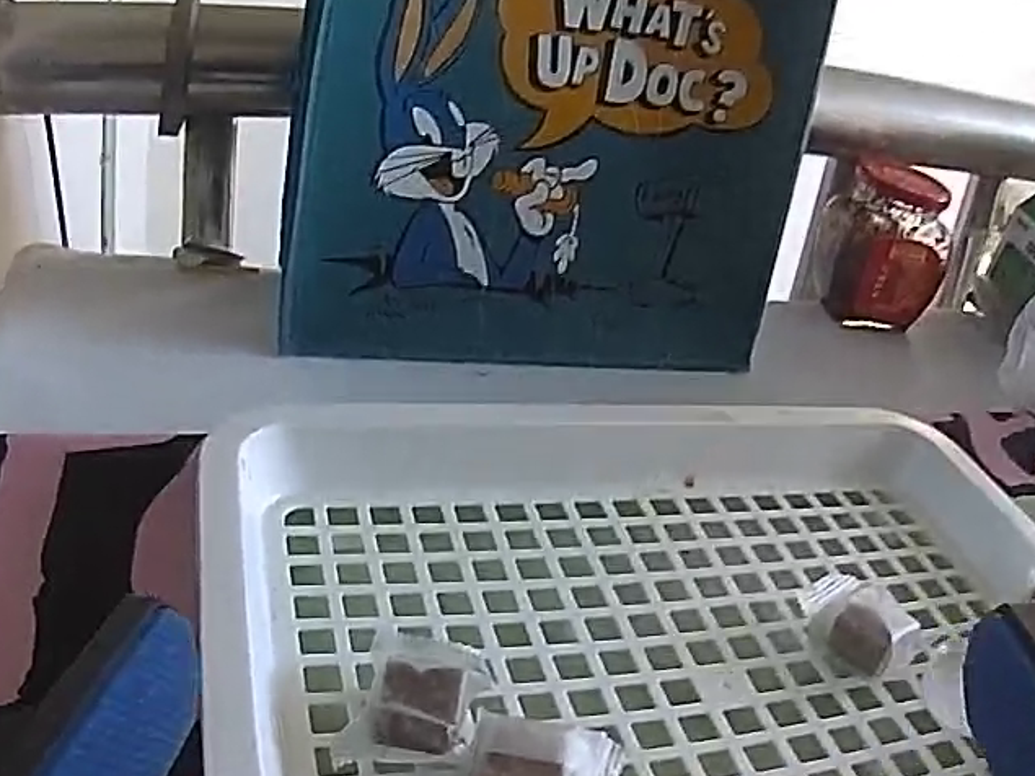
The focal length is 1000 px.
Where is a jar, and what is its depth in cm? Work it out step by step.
Location: (890, 224)
Endpoints: (880, 326), (895, 164)
Apparent size = sqrt((895 - 880)^2 + (326 - 164)^2) = 163 px
Real size ≈ 10.6 cm
Depth = focal length * real size / apparent size = 1000 * 10.6 / 163 = 65.0 cm
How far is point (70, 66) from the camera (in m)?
0.463
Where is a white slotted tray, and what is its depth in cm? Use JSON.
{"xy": [618, 561], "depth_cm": 35.9}
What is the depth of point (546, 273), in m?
0.507
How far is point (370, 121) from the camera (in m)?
0.446
